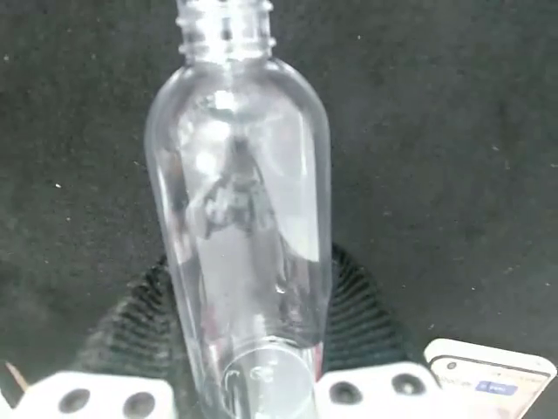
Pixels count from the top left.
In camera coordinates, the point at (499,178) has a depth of 16.2cm.
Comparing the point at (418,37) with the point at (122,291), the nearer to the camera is the point at (418,37).
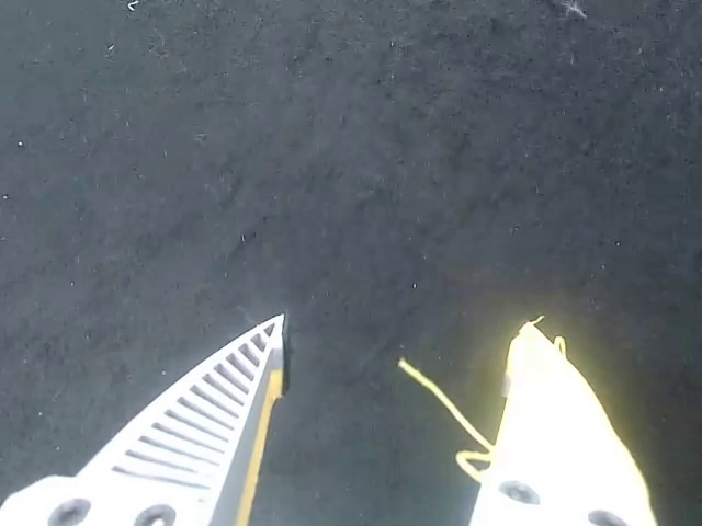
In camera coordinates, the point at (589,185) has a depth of 22.5cm.
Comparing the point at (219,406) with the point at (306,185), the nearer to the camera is the point at (219,406).
